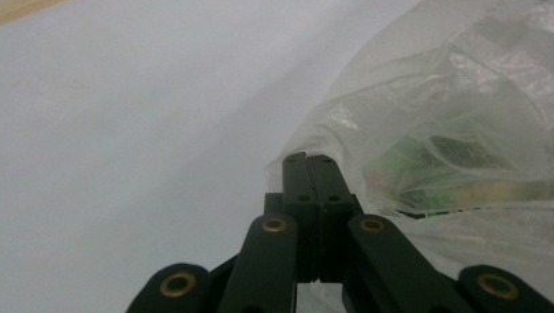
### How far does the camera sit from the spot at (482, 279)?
About 5.6 cm from the camera.

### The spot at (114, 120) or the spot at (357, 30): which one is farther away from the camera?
It would be the spot at (357, 30).

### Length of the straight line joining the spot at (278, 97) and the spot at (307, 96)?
It comes to 1.9 cm.

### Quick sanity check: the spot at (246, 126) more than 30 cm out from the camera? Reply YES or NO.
NO.

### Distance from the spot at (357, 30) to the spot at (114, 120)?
Around 17.9 cm.

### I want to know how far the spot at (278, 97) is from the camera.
19.3 cm from the camera.

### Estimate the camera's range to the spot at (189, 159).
Its depth is about 17.2 cm.

